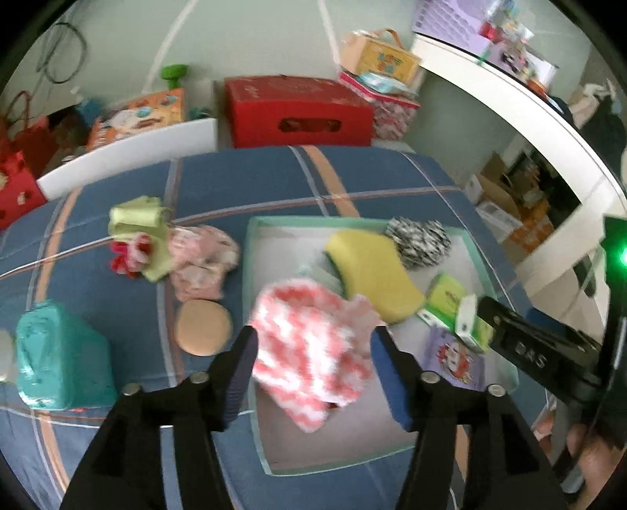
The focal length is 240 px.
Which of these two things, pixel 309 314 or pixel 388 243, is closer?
pixel 309 314

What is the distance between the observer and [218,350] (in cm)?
18.2

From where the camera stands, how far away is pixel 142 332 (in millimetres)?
181

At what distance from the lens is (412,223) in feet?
0.815

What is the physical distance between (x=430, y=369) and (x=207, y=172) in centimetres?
36.9

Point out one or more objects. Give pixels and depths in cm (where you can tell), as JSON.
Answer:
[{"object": "teal pouch", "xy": [59, 357]}, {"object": "pink cloth", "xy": [200, 259], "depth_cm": 19.5}, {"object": "yellow sponge", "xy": [372, 271], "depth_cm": 21.0}, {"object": "tan round puff", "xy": [202, 328], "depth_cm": 18.5}, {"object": "teal-rimmed white tray", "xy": [251, 275], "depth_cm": 21.5}, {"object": "pink-and-white fluffy sock", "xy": [310, 345], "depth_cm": 15.1}]

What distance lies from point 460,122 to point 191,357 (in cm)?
136.0

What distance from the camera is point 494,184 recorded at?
0.581 m

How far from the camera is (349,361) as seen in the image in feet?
0.506

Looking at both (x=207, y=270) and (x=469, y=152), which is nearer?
(x=207, y=270)

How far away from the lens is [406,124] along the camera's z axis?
60.0 centimetres

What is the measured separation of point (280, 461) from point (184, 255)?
19.1cm

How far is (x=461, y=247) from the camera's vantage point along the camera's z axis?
0.301m

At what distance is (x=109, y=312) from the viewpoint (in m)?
0.180

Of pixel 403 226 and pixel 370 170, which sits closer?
pixel 403 226

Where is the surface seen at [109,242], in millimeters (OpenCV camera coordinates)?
(-249, -34, 216)

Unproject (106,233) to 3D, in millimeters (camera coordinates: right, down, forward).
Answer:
(-262, -47, 221)

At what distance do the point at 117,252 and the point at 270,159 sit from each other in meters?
0.260
